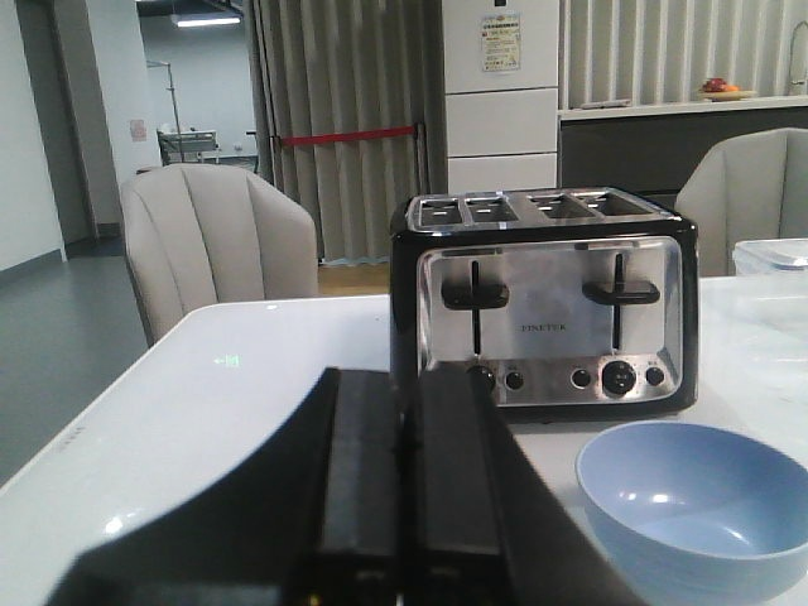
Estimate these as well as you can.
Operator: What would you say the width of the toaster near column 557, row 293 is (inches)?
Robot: 9.8 inches
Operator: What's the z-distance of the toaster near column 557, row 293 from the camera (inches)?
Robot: 20.0 inches
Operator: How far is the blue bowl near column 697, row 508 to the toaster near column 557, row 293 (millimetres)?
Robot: 182 millimetres
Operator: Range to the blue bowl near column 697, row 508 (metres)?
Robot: 0.408 metres
